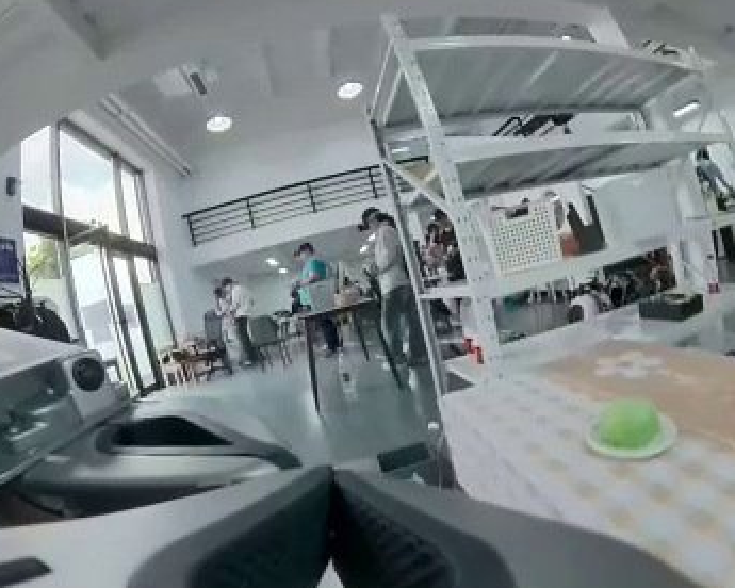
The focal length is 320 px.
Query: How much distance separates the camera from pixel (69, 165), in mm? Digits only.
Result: 3196
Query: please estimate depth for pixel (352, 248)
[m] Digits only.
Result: 6.288
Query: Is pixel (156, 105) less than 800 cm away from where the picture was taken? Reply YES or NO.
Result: YES
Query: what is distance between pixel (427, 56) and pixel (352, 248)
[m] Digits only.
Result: 5.339
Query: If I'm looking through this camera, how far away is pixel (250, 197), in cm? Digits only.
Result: 581.2
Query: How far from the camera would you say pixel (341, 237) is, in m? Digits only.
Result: 6.212
